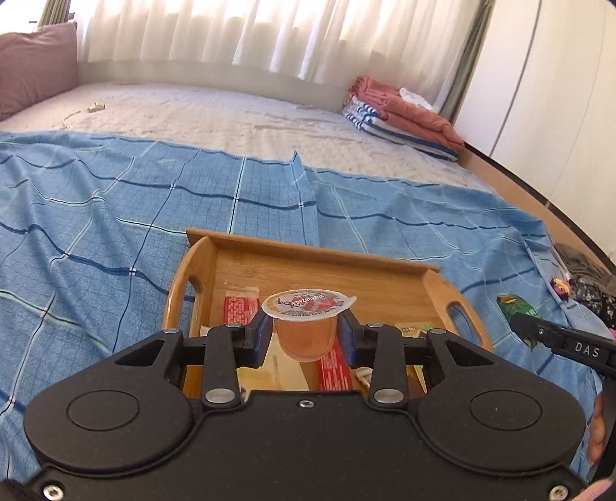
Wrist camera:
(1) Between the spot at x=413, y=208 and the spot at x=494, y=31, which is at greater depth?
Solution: spot at x=494, y=31
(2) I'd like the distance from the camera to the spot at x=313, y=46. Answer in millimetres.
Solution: 1195
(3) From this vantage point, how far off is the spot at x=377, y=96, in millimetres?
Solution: 1184
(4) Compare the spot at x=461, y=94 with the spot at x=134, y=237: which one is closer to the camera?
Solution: spot at x=134, y=237
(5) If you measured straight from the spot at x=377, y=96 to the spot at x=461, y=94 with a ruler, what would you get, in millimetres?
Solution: 641
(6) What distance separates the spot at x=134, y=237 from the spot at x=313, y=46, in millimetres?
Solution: 1330
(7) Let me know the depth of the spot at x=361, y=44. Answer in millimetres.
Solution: 1271
